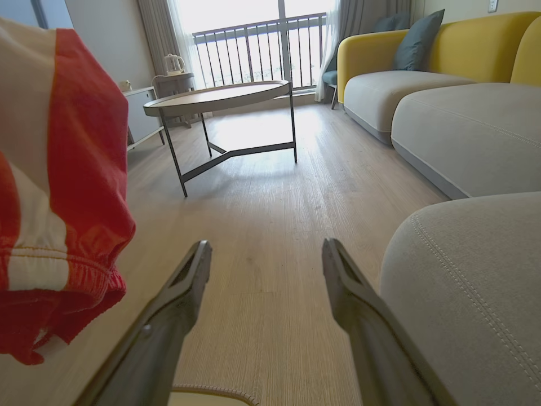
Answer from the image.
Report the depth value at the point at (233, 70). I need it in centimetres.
It's roughly 333.2 centimetres from the lens.
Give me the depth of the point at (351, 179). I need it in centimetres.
137.3 centimetres or so.
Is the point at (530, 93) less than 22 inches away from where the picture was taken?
Nope
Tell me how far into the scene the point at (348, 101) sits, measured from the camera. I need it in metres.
The point at (348, 101) sits about 2.307 metres away.
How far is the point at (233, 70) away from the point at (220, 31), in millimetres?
About 429 millimetres.
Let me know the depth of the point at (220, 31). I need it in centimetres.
Maybe 311.3 centimetres.
